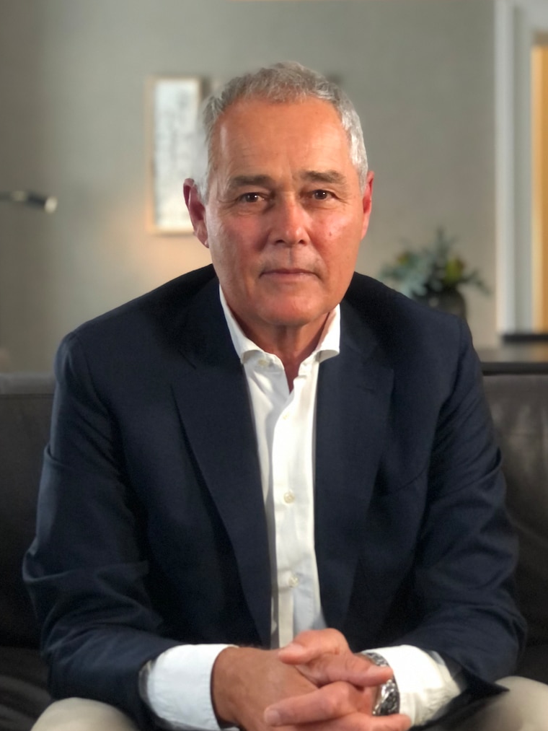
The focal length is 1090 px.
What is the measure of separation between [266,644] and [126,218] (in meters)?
3.68

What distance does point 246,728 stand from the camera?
1246 mm

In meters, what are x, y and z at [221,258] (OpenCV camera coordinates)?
(-0.07, -0.15, 1.49)

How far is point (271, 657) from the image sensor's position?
1.27 meters

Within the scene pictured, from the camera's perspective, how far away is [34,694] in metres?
1.66

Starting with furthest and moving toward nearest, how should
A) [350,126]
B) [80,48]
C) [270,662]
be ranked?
1. [80,48]
2. [350,126]
3. [270,662]

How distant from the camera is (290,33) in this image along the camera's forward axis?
4867 millimetres

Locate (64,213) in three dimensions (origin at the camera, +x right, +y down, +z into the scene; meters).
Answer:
(-0.94, -0.68, 4.92)

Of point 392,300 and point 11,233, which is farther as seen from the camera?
point 11,233

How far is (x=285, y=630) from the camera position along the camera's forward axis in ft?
4.86

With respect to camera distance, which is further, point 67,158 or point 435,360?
point 67,158

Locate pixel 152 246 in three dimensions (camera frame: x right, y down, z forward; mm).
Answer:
(-549, -538, 4943)

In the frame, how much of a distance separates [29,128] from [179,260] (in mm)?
883

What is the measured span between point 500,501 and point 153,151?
3.68 metres

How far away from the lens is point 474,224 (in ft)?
16.3

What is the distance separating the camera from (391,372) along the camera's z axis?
153cm

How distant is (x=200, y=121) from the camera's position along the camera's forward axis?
1.53m

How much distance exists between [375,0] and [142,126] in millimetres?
1180

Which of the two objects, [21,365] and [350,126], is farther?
[21,365]

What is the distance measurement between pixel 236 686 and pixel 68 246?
3881 mm

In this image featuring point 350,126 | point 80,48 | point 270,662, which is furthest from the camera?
point 80,48

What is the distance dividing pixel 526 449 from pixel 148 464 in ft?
2.18

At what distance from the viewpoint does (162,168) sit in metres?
4.91
